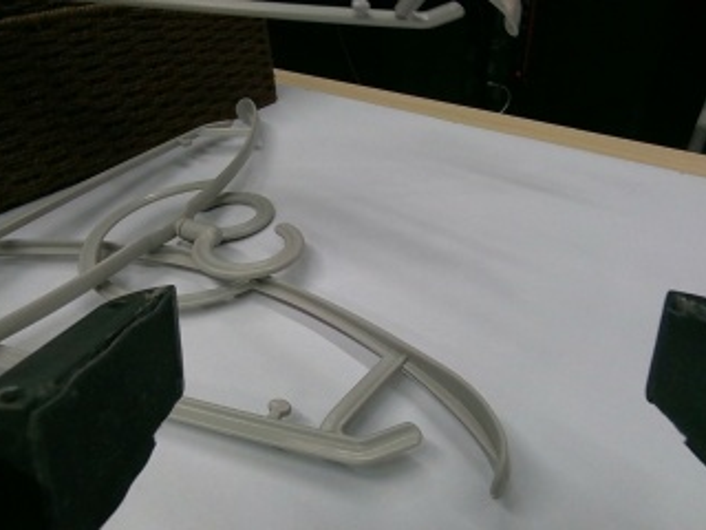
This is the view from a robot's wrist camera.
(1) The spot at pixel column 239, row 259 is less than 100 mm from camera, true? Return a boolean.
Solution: false
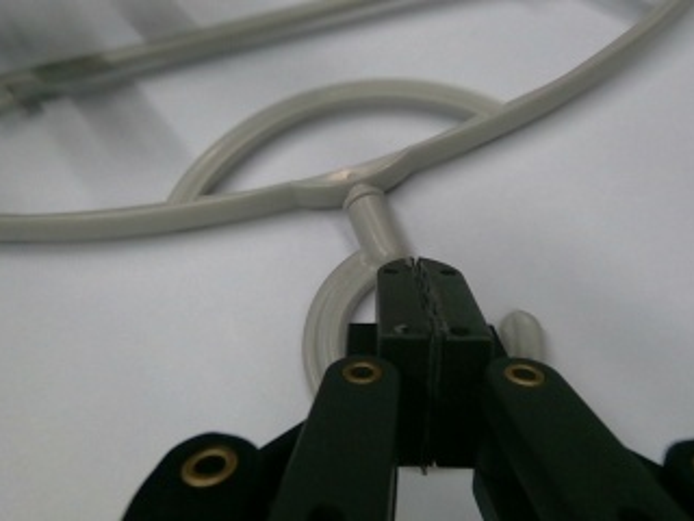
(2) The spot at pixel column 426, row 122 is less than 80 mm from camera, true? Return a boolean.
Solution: false
